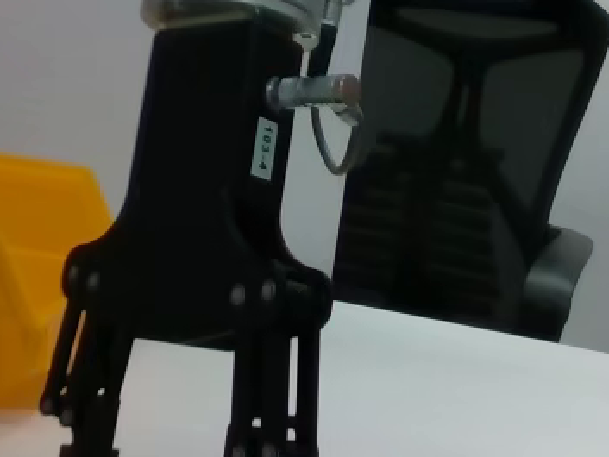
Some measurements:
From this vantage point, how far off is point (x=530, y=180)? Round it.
Roughly 1.8m.
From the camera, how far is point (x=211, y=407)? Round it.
Roughly 0.6m.
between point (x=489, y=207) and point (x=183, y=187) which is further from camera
Point (x=489, y=207).
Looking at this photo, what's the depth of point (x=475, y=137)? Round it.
Roughly 1.8m.
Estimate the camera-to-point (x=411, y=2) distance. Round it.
Roughly 1.8m.
